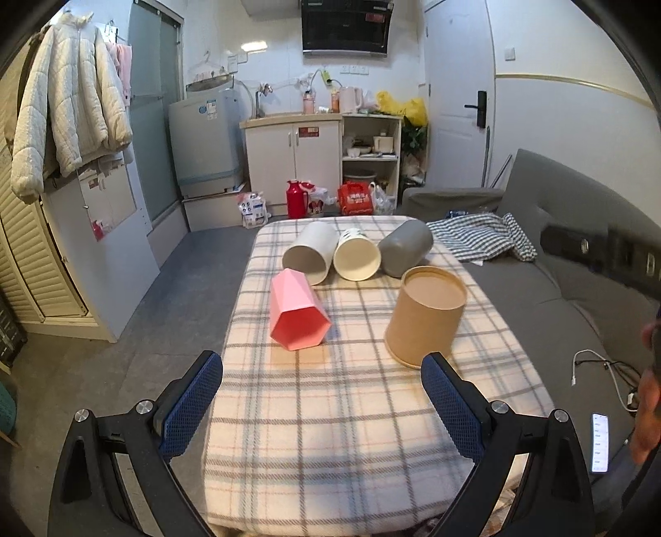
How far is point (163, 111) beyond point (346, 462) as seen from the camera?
approx. 43.9 inches
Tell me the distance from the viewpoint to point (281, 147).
approx. 65.4 inches
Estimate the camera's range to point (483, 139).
approx. 44.7 inches
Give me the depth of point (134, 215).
approx. 43.5 inches
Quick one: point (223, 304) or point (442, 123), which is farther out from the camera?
point (442, 123)
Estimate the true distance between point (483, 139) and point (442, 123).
approx. 22.2 inches
